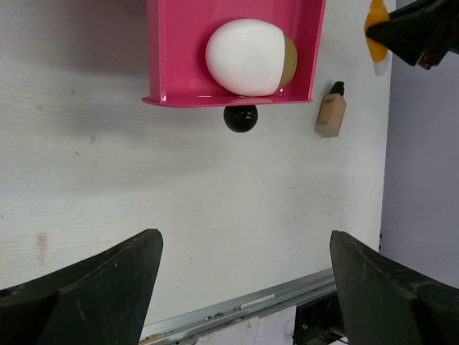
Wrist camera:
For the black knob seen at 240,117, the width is 2.9 cm.
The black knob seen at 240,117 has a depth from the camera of 27.7 cm.
